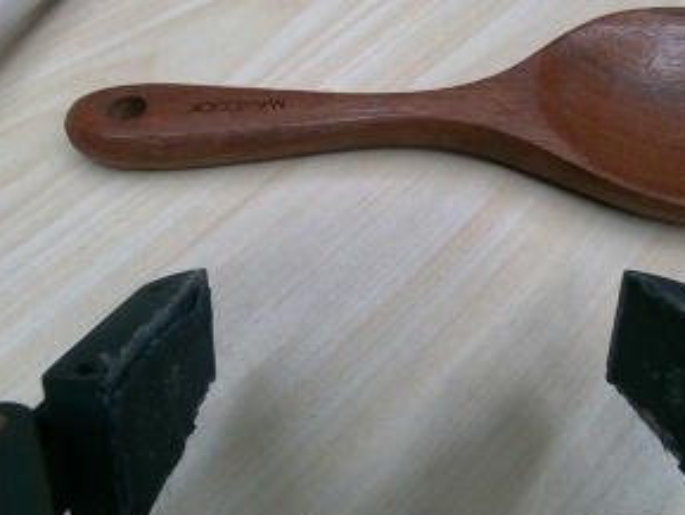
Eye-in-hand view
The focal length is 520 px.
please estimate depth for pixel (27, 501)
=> 5.1 centimetres
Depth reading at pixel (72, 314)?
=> 12.8 centimetres
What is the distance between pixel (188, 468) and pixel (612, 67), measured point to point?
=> 15.8 centimetres
